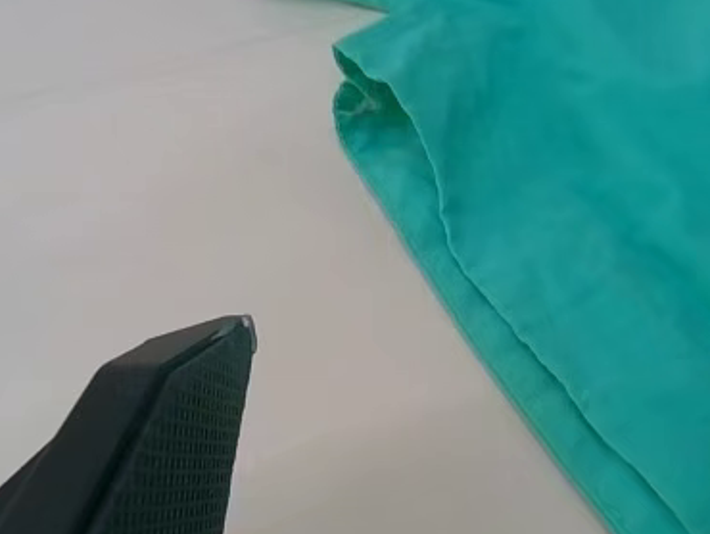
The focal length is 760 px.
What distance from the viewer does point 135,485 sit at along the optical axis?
2.72 inches

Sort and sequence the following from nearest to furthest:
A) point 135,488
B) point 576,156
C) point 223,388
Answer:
1. point 135,488
2. point 223,388
3. point 576,156

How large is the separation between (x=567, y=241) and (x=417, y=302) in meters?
0.038

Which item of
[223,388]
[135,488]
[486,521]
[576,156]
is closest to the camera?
[135,488]

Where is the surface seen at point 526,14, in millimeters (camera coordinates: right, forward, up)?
(56, 242, 82)

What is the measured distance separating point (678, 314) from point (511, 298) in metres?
0.036

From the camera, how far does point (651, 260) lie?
0.540 ft

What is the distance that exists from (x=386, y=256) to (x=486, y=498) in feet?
0.242

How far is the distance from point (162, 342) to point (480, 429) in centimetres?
8.1

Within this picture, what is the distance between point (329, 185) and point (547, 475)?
11.1 centimetres

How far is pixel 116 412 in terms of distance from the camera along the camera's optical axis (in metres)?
0.073

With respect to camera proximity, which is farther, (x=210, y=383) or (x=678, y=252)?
(x=678, y=252)

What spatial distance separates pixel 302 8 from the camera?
0.311 m

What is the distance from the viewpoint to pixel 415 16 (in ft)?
0.772

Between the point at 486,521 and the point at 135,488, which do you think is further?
the point at 486,521

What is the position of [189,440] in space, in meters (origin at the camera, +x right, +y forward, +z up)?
(-0.017, 0.082, -0.018)

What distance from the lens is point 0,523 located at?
64 millimetres

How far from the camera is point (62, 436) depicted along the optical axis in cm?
7.2

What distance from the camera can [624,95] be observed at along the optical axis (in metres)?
0.208

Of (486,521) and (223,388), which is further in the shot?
(486,521)

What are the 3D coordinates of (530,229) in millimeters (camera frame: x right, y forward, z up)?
(43, 181, 9)

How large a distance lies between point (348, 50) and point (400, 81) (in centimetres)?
2.3

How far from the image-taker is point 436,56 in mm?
219
